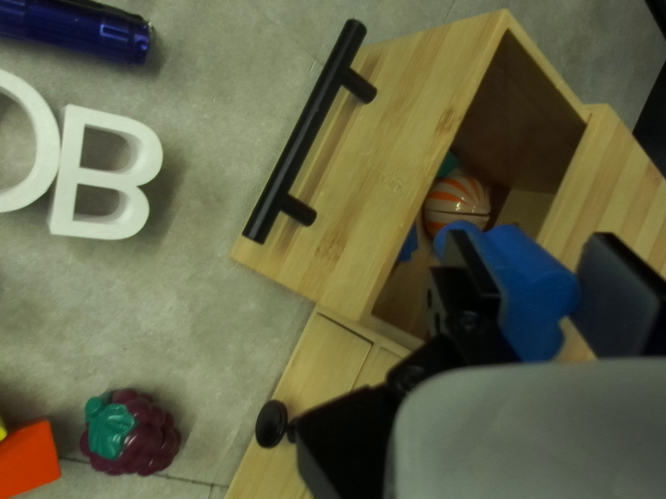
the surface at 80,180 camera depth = 243 millimetres.
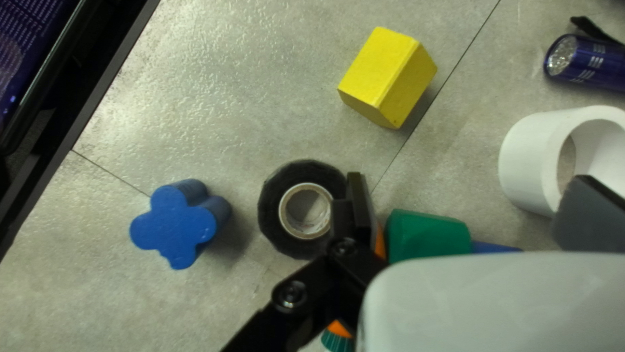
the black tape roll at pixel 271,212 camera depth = 190 millimetres.
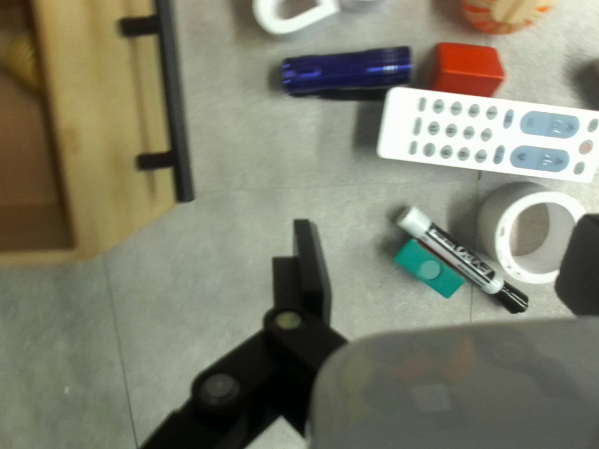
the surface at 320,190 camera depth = 356 millimetres.
